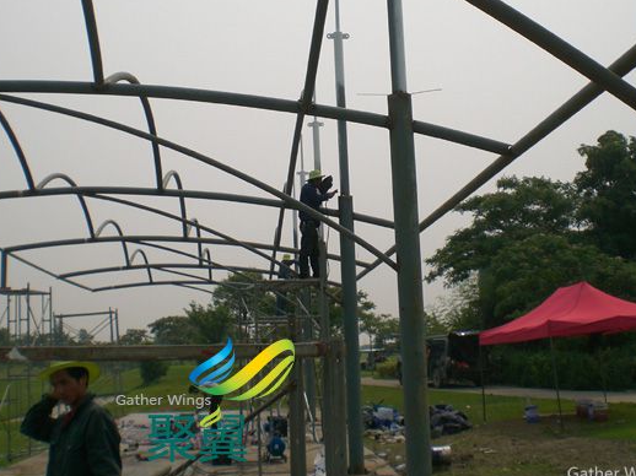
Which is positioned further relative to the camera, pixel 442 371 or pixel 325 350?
pixel 442 371

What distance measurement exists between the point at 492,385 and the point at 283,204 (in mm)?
26393

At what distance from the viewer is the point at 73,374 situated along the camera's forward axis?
502cm

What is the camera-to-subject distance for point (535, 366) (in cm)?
3120

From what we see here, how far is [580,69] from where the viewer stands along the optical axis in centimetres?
268

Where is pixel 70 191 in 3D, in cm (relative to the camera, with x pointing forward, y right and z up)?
(951, -267, 50)

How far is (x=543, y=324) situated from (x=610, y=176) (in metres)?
27.5

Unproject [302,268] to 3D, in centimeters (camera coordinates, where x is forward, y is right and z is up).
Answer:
(1360, -24, -46)

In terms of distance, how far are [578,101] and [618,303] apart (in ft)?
45.5

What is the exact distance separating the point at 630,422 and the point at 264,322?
7.35m

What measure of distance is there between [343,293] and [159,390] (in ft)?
72.1

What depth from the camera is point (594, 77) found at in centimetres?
261

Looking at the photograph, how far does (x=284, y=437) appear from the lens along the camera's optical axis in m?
17.2

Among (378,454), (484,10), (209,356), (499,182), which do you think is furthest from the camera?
(499,182)

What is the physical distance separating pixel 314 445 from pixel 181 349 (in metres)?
13.1

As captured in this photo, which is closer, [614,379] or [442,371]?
[614,379]

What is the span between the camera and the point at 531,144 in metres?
4.90

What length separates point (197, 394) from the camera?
1068cm

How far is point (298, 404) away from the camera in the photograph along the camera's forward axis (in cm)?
454

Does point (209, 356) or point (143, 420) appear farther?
point (143, 420)

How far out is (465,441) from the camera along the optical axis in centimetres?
1674

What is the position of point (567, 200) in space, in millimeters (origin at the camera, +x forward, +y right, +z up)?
(43531, 12381, 1858)

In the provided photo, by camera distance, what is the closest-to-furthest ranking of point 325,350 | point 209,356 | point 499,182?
point 209,356
point 325,350
point 499,182
